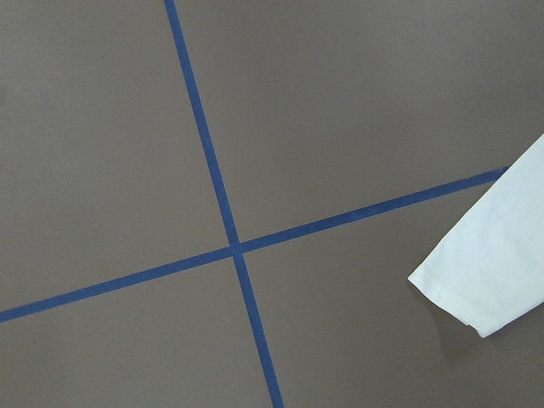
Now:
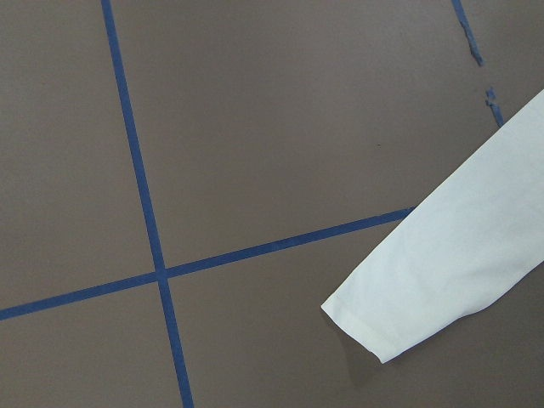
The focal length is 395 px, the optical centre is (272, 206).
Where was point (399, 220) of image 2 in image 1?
[490, 183]
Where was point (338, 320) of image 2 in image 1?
[429, 292]
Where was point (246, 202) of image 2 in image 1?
[320, 170]
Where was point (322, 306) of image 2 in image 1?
[409, 278]
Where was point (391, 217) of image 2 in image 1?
[482, 179]
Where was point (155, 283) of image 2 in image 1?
[230, 258]
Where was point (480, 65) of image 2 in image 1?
out of view
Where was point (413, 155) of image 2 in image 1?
[504, 108]
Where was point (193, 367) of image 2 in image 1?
[274, 344]
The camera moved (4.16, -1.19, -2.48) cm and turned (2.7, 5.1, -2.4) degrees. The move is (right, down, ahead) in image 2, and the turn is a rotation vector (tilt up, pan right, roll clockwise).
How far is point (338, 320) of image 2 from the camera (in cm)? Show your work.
Match in image 1: (429, 292)
Lens distortion: small
With the camera's turn undone = (429, 292) rotated by (-2.7, -5.1, 2.4) degrees = (387, 314)
Parallax in x = 387 − 338 = 49 px
Pixels from centre = 387 − 272 = 115 px
Depth = (focal length × move right − pixels from centre × move ahead) / parallax = (395 × 4.16 − 115 × (-2.48)) / 49 = (1643.2 − (-285.2)) / 49 = 1928.4 / 49 = 39.4 cm
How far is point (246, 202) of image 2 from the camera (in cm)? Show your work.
Match in image 1: (320, 170)
Lens distortion: small
With the camera's turn undone = (320, 170) rotated by (-2.7, -5.1, 2.4) degrees = (286, 190)
Parallax in x = 286 − 246 = 40 px
Pixels from centre = 286 − 272 = 14 px
Depth = (focal length × move right − pixels from centre × move ahead) / parallax = (395 × 4.16 − 14 × (-2.48)) / 40 = (1643.2 − (-34.72)) / 40 = 1677.92 / 40 = 41.9 cm
